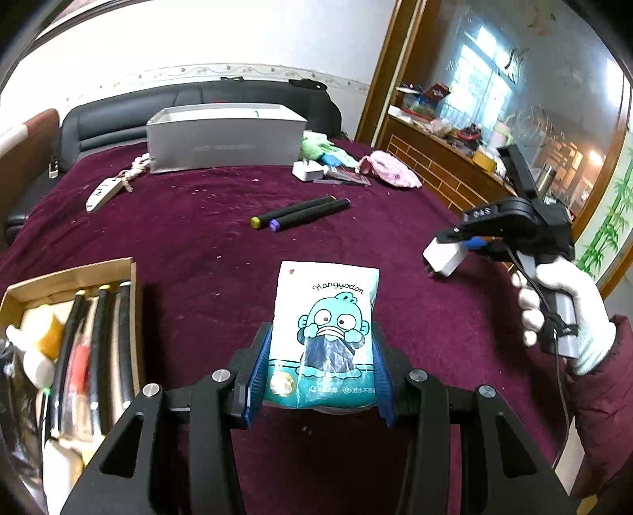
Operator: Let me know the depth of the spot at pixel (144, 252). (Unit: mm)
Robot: 221 millimetres.
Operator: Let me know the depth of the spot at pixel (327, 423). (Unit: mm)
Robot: 154 millimetres.
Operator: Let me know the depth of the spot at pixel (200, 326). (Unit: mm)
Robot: 186 millimetres.
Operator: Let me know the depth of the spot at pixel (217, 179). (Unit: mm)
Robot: 355 millimetres.
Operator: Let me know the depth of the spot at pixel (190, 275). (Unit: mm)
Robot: 219 millimetres.
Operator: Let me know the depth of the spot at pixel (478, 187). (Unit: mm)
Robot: 784 millimetres.
